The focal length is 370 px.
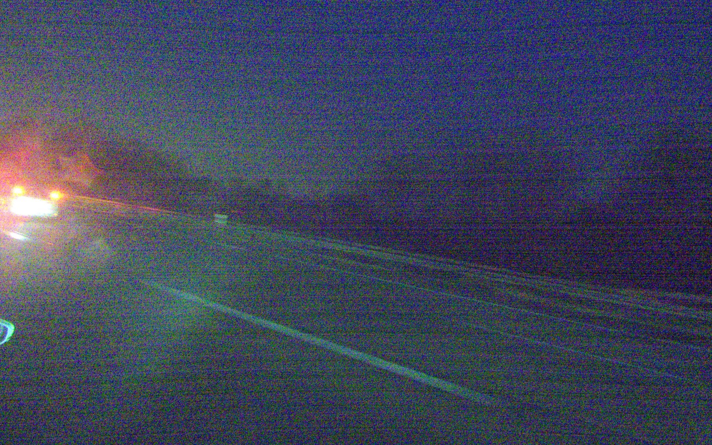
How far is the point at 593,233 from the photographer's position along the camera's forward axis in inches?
790

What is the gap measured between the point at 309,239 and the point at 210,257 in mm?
8955

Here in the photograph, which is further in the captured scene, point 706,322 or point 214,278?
point 706,322

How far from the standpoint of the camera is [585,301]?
14645 millimetres

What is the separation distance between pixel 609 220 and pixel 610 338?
444 inches

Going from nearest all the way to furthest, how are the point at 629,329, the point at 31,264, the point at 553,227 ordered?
the point at 31,264, the point at 629,329, the point at 553,227

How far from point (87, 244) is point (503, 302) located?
12.3m

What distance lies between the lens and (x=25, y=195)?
13.5m

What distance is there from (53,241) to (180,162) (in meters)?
43.0

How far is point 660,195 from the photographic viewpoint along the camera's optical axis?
1957 centimetres

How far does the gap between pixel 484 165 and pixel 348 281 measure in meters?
12.0

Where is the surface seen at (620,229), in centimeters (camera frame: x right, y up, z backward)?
(1431, 14, -1994)

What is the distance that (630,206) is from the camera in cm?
2139

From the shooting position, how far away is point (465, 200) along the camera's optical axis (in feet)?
67.6

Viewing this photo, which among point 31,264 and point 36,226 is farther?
point 36,226

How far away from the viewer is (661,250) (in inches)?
660

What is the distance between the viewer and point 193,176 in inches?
1679

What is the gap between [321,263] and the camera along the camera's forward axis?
14.5 metres

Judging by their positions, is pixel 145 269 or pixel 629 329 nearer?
pixel 145 269

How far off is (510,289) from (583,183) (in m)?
15.0

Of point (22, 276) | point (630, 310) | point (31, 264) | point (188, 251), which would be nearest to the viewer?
point (22, 276)

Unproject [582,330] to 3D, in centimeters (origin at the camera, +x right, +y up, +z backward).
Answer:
(538, -225, -876)

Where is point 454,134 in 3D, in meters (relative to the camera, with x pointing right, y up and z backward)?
(0.38, 0.37, -1.45)
